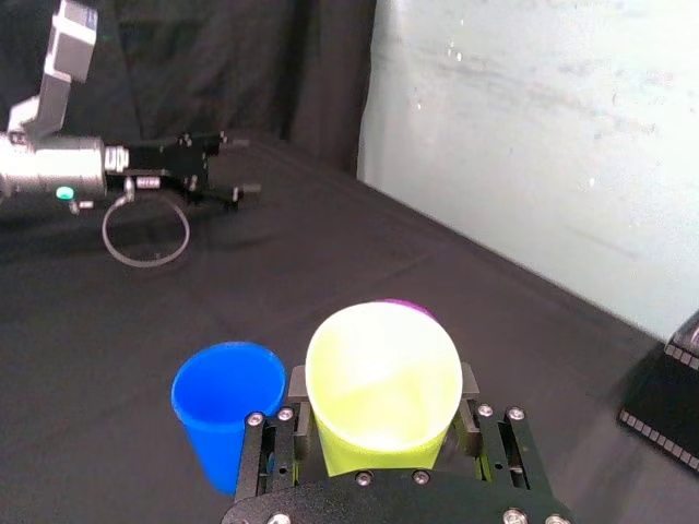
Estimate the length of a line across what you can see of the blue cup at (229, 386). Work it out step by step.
Actual size ~ 7.0 cm
Endpoints: (195, 452), (253, 343)
Size in pixels = sqrt((253 - 195)**2 + (452 - 343)**2) = 123 px
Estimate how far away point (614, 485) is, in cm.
30.0
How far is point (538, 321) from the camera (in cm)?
44.7
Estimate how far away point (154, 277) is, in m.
0.461
